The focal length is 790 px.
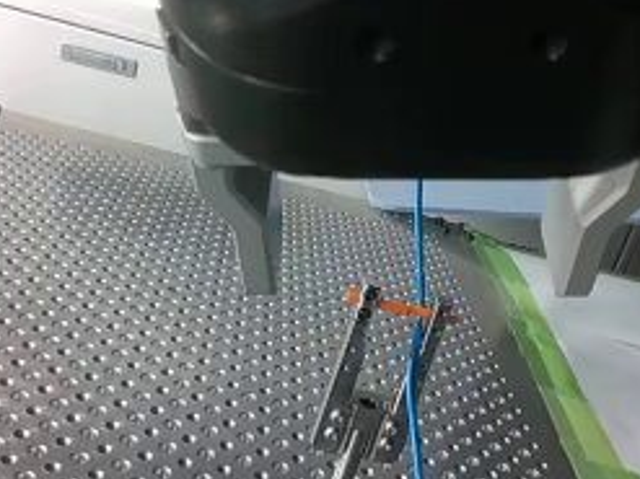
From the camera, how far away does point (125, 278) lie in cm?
57.8

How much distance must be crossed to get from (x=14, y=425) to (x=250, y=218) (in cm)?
29.1

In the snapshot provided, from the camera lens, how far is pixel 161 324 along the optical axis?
529 millimetres

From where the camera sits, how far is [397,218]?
888 millimetres

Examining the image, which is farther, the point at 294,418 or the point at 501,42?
the point at 294,418

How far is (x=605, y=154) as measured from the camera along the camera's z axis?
0.286ft

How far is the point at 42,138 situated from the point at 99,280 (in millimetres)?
303

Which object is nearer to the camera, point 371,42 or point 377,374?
point 371,42

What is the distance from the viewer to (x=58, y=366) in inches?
17.96

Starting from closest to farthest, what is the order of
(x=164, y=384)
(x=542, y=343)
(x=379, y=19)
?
(x=379, y=19) → (x=164, y=384) → (x=542, y=343)

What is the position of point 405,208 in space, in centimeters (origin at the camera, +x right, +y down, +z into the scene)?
(9.8, -3.6, 89.8)

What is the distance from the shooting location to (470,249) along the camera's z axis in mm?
858

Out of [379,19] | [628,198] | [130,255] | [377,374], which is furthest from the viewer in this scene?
[130,255]

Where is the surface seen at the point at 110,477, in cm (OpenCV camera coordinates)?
(-10.0, 11.4, 38.4)

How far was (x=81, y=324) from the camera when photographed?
19.79 inches

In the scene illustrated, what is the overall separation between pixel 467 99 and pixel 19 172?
0.69m

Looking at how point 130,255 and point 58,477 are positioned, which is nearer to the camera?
point 58,477

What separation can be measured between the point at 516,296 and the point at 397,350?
0.22 m

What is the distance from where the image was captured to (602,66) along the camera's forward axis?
0.08 metres

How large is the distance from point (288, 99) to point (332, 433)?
0.657 feet

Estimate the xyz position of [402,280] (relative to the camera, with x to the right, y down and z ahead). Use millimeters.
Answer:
(76, 38, 716)

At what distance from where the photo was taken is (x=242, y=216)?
16.3cm

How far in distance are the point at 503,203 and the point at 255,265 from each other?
0.77 m
